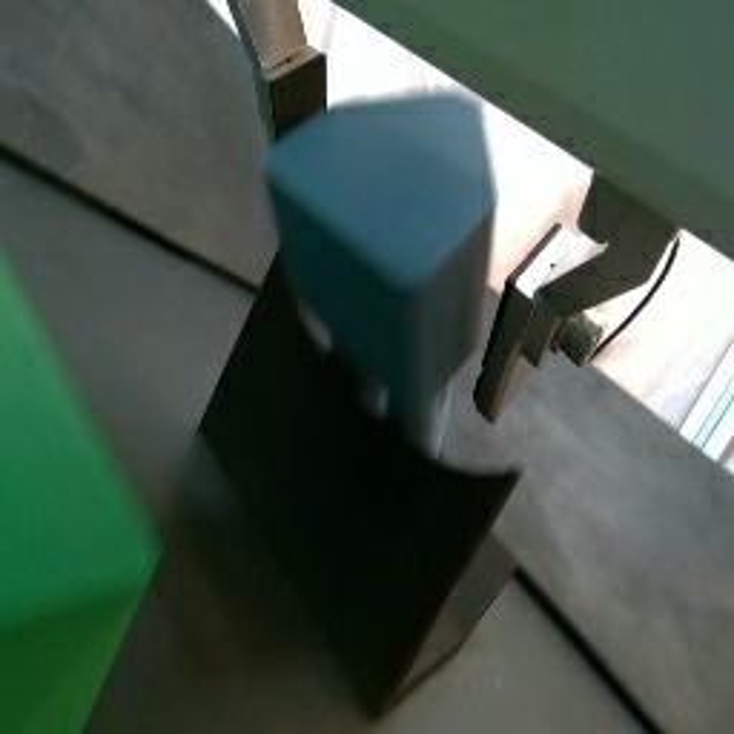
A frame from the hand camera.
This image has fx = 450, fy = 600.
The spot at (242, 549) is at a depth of 16.0 cm.
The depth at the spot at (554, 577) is 32.8 cm.
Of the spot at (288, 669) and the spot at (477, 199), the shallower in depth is the spot at (477, 199).
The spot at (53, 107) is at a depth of 30.8 cm.
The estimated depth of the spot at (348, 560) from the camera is 15.5 cm.
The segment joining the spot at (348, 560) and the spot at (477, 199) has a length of 9.8 cm.
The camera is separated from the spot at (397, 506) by 14.8 cm.
